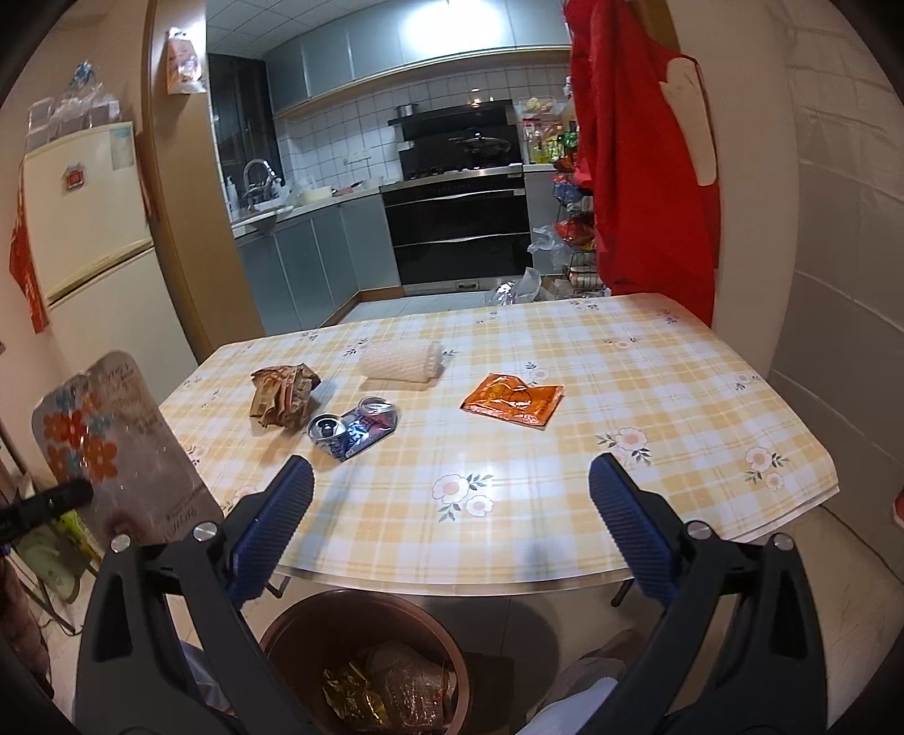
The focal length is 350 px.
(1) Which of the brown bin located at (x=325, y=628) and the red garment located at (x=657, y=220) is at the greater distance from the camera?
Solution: red garment
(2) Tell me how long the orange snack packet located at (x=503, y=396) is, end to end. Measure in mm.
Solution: 113
